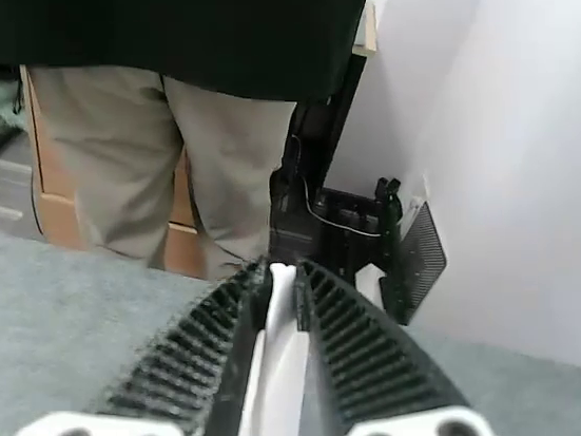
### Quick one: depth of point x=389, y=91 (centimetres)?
approx. 145.8 cm

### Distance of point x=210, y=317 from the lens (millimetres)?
approx. 110 mm

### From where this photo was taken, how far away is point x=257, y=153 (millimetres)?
approx. 736 mm

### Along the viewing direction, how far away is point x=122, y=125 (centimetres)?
approx. 69.0 cm

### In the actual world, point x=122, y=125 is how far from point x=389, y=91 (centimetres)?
approx. 97.4 cm

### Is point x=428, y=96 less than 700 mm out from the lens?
no

